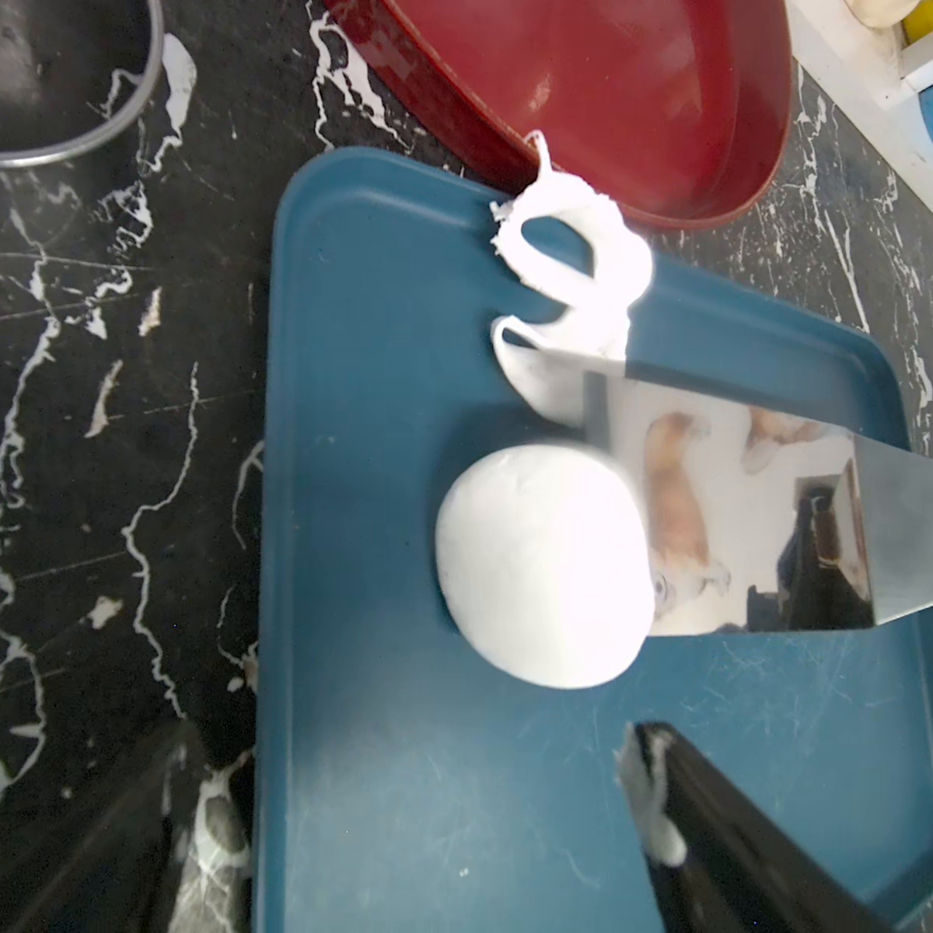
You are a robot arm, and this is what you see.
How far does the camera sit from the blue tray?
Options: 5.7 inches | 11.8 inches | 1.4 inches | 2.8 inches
5.7 inches
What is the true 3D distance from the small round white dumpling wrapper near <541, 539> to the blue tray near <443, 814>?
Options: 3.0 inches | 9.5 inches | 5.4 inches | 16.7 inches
3.0 inches
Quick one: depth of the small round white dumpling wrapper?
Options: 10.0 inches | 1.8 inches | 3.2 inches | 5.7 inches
5.7 inches
